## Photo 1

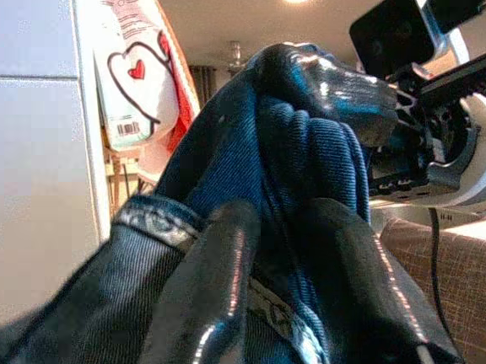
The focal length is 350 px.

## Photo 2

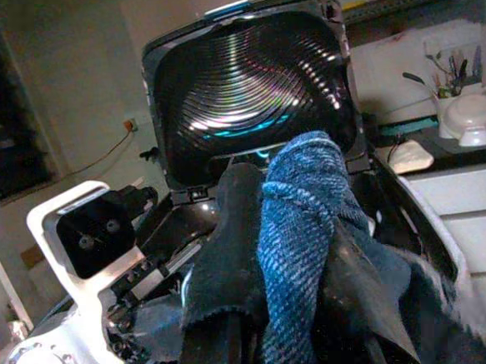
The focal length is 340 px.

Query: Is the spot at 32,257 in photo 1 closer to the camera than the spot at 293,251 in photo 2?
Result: No
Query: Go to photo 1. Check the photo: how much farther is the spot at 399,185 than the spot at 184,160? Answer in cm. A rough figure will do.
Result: 3
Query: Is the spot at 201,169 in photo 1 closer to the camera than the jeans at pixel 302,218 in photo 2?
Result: No
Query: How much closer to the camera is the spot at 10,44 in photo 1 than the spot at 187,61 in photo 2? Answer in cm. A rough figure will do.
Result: 50
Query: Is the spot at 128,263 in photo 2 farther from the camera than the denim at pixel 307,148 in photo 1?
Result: Yes
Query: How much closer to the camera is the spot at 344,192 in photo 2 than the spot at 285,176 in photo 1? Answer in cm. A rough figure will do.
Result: 4
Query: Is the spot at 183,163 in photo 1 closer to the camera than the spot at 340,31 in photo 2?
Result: Yes
